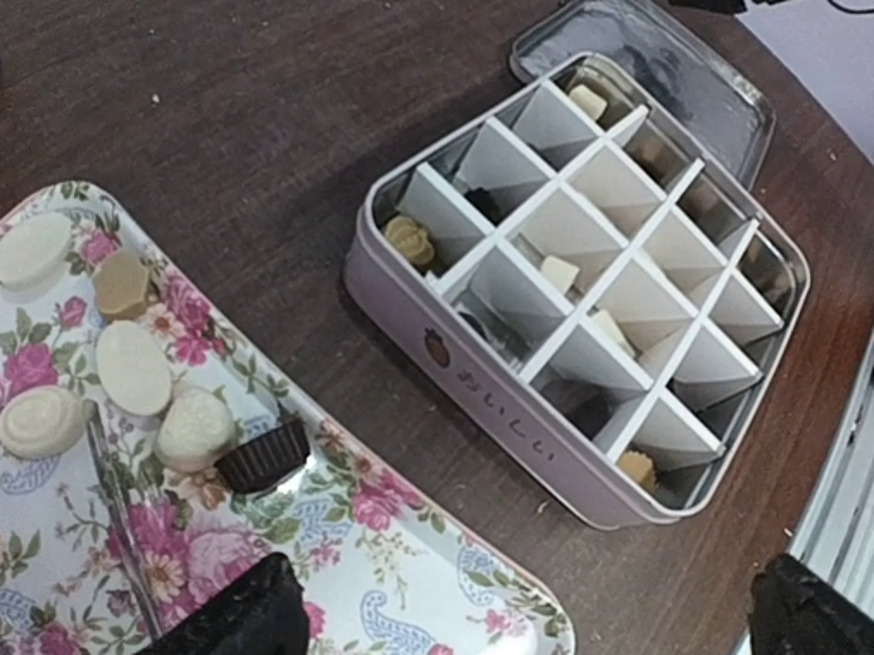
What's the left-right and up-down distance between where the gripper is pointing and the floral tray located at 85,559, in inches?
=> left: 6.4 and down: 2.6
How much more must the gripper move forward for its fingers to be level with the floral tray located at 85,559, in inches? Number only.
=> 1.5
